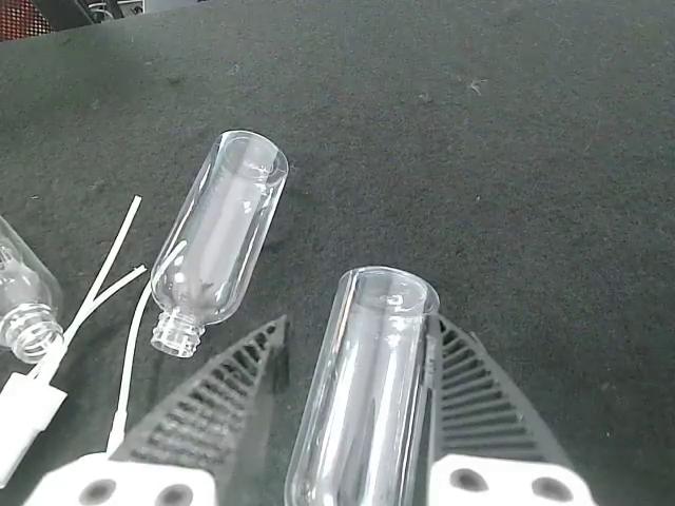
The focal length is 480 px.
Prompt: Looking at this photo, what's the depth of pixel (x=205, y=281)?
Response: The depth is 7.9 inches.

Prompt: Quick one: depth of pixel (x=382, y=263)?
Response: Around 8.7 inches.

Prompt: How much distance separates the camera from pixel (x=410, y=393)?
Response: The depth is 6.2 inches.

